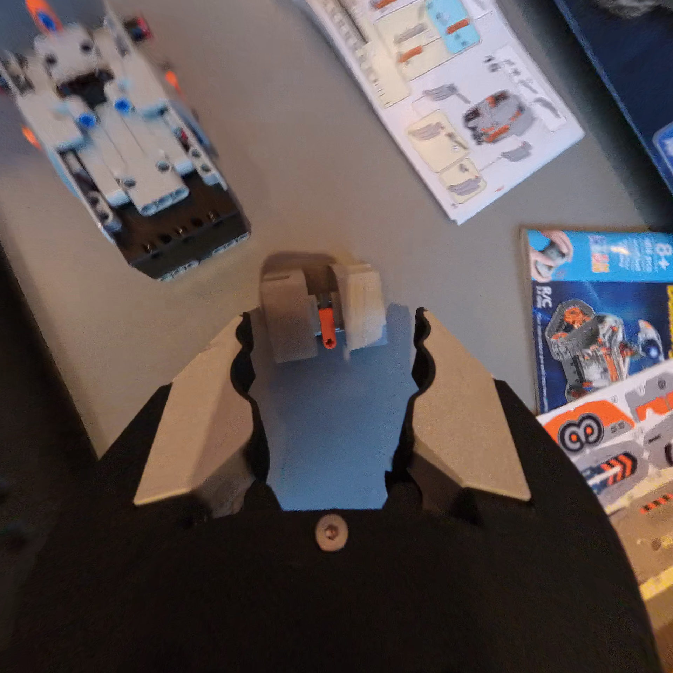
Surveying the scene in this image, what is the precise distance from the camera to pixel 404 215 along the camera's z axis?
0.18 metres

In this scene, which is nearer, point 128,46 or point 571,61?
point 128,46

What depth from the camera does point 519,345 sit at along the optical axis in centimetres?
18.4

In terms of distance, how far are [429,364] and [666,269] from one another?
22.9 centimetres

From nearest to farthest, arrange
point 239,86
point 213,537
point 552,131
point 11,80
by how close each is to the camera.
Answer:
1. point 213,537
2. point 11,80
3. point 239,86
4. point 552,131

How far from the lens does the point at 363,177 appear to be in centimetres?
18.1

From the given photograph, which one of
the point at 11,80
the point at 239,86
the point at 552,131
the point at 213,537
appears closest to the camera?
the point at 213,537

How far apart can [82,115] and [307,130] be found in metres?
0.11

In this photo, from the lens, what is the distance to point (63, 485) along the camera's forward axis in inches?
5.12

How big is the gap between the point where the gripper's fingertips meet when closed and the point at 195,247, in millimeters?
78

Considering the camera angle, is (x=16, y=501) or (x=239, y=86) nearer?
(x=16, y=501)

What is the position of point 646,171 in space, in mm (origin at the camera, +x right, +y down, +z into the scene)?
(229, -122, 209)

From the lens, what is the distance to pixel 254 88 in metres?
0.18

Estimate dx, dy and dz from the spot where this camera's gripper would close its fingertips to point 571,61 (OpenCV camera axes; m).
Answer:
(0.175, -0.190, 0.055)

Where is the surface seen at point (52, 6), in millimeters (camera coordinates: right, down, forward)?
(-167, -194, 166)

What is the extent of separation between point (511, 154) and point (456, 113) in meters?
0.05

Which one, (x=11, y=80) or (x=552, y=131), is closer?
(x=11, y=80)

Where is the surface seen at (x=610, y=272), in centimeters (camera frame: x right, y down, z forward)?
(18.6, -4.3, 19.2)

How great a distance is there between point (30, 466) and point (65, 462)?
12 mm

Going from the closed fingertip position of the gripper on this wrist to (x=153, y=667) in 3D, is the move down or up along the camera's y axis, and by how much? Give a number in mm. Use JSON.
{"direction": "down", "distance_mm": 57}

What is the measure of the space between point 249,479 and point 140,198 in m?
0.13

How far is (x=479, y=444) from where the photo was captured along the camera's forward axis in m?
0.07

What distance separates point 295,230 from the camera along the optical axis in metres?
0.17

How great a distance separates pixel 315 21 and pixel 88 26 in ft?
0.45

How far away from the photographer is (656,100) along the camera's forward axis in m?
0.17

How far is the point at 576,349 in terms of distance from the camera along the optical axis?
0.19 m

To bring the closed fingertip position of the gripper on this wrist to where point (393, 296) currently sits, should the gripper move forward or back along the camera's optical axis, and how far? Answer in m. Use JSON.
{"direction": "forward", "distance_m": 0.024}
